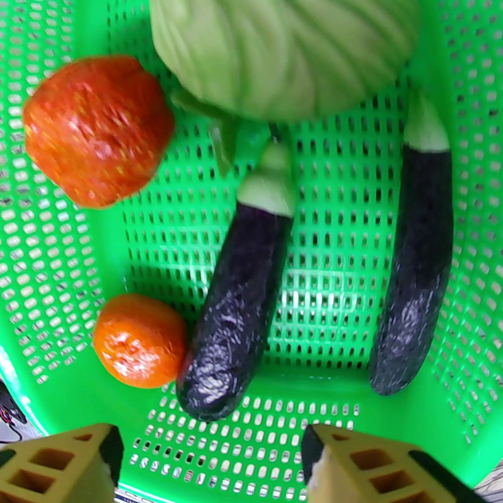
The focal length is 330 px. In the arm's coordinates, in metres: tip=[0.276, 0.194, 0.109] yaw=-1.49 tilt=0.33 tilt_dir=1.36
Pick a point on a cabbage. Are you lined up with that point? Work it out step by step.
Cabbage: pixel (263, 60)
Going straight down, the gripper lands at: (264, 309)
Error right in the image ≈ 0.003 m
Error up in the image ≈ 0.098 m
Image right, in the arm's axes = (cos(yaw), sin(yaw)) = (cos(-1.49), sin(-1.49)) = (0.081, -0.997)
Image up, in the arm's axes = (-sin(yaw), cos(yaw)) = (0.997, 0.081)
Move = error right · image right + error up · image up = 0.003 · (0.081, -0.997) + 0.098 · (0.997, 0.081) = (0.098, 0.005) m
Goal = tip + move = (0.276, 0.194) + (0.098, 0.005) = (0.374, 0.199) m
Length of the move = √(0.098² + 0.005²) = 0.098 m
Lined up (within 0.02 m)? 0.098 ≥ 0.02, so no
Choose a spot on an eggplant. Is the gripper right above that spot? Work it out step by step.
Eggplant: pixel (423, 248)
Going straight down, the gripper lands at: (264, 309)
Error right in the image ≈ 0.069 m
Error up in the image ≈ 0.034 m
Image right, in the arm's axes = (cos(yaw), sin(yaw)) = (cos(-1.49), sin(-1.49)) = (0.081, -0.997)
Image up, in the arm's axes = (-sin(yaw), cos(yaw)) = (0.997, 0.081)
Move = error right · image right + error up · image up = 0.069 · (0.081, -0.997) + 0.034 · (0.997, 0.081) = (0.039, -0.066) m
Goal = tip + move = (0.276, 0.194) + (0.039, -0.066) = (0.315, 0.128) m
Length of the move = √(0.039² + (-0.066)²) = 0.077 m
Lined up (within 0.02 m)? 0.077 ≥ 0.02, so no
